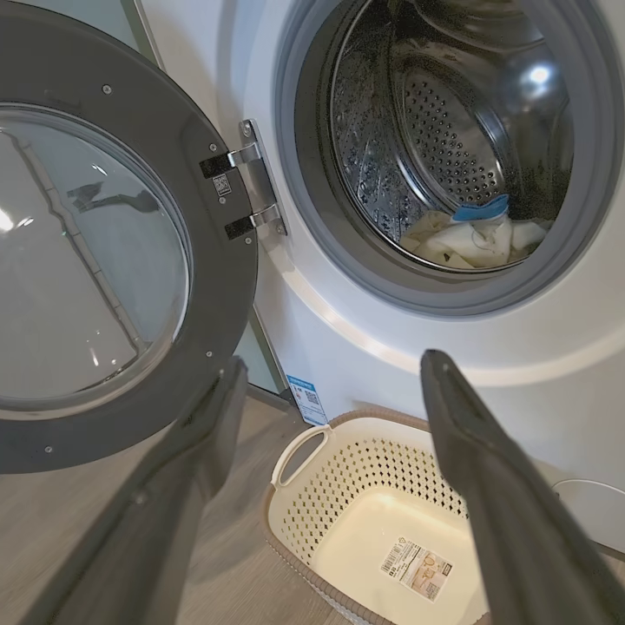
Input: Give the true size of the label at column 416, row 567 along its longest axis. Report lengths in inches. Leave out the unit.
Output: 3.1
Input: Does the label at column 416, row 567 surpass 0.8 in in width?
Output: yes
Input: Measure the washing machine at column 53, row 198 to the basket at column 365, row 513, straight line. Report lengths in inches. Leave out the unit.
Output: 22.0
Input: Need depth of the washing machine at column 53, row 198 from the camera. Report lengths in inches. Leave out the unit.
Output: 15.8
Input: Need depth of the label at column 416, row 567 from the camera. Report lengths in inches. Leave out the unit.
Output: 21.1
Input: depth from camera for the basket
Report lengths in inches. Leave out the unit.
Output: 24.4
